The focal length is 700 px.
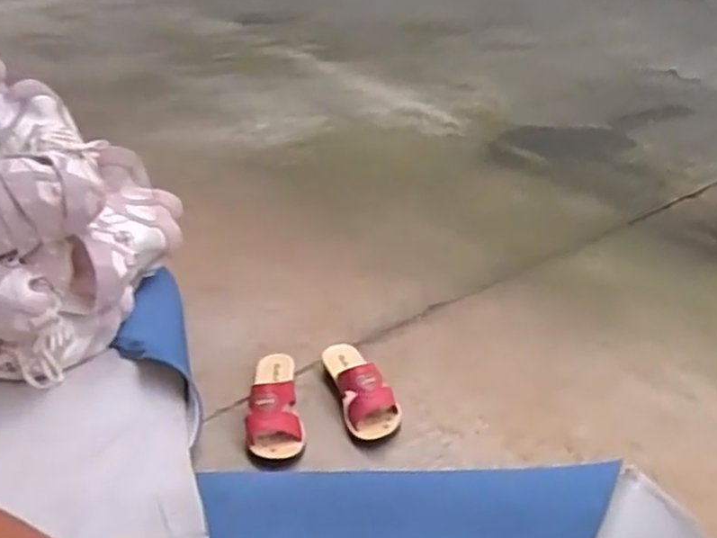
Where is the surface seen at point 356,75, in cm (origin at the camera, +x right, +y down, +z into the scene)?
(-0.5, -71.0, 258.3)

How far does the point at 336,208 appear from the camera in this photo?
65.74 inches

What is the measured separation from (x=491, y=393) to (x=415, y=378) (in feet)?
0.429

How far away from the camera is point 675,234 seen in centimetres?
160.1

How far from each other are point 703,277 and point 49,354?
4.167ft

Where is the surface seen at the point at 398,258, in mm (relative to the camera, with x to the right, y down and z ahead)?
(88, -22, 1516)

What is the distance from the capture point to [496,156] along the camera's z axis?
195.4 cm

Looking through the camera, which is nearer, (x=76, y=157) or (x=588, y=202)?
(x=76, y=157)

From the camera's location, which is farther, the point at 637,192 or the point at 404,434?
the point at 637,192

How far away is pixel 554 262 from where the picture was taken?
149.1 centimetres

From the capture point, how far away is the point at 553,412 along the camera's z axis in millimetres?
1104

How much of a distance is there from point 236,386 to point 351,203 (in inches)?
24.55

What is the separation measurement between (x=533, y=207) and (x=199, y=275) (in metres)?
0.812

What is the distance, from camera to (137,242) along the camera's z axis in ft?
4.236

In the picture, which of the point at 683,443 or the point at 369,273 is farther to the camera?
the point at 369,273

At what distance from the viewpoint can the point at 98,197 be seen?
3.706ft

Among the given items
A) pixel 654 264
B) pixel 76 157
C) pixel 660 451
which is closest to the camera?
pixel 660 451

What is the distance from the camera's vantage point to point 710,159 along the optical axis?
1961mm

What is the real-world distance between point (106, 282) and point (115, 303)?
45 millimetres

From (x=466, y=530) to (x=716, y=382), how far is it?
56.5cm

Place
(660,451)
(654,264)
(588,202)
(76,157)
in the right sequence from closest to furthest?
(660,451), (76,157), (654,264), (588,202)

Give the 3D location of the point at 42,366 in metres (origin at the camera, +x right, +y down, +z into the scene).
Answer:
(-0.514, 0.160, 1.190)

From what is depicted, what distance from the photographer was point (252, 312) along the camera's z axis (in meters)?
1.375
